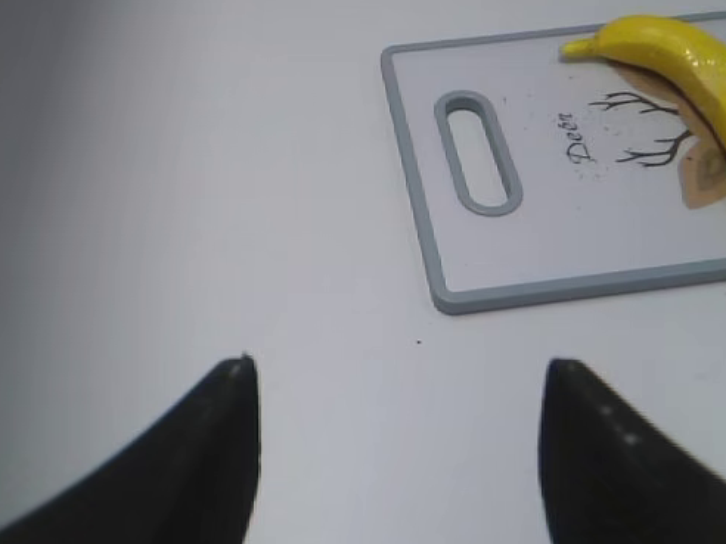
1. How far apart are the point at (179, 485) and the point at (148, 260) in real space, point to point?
0.358 m
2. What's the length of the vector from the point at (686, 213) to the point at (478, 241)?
0.125 m
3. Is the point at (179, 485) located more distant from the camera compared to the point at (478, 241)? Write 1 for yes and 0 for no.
0
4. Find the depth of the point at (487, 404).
0.363 m
